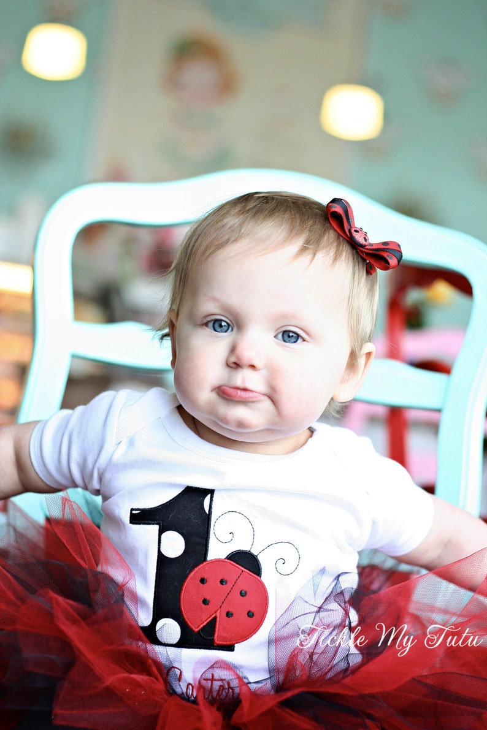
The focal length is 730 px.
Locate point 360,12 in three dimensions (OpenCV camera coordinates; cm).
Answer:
(71, -214, 440)

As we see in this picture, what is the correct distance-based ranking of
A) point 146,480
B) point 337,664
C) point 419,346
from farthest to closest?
point 419,346 > point 146,480 > point 337,664

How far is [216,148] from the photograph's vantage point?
4.36 meters

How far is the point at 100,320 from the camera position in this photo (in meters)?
3.99

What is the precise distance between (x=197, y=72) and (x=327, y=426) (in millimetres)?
4024

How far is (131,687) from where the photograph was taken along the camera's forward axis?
56cm

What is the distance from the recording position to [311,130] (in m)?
4.36

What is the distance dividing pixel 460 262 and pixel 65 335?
542 millimetres

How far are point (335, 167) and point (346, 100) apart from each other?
0.41 m

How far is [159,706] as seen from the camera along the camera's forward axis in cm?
56

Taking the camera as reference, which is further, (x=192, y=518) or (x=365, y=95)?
(x=365, y=95)

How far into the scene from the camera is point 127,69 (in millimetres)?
4348

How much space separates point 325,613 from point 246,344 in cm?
25

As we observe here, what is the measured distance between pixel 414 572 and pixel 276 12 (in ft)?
13.9

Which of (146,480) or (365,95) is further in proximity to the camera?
(365,95)

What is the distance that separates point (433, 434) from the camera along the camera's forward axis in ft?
12.5

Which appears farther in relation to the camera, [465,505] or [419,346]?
[419,346]

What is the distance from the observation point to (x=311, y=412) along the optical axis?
70 centimetres

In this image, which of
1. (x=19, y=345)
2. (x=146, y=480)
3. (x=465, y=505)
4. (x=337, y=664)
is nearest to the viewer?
(x=337, y=664)

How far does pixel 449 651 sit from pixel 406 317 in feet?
10.3

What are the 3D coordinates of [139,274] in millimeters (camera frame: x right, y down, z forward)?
(-600, -520, 4191)

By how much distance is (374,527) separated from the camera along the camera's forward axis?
30.2 inches

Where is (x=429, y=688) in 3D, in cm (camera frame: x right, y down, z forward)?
(15, 27, 60)
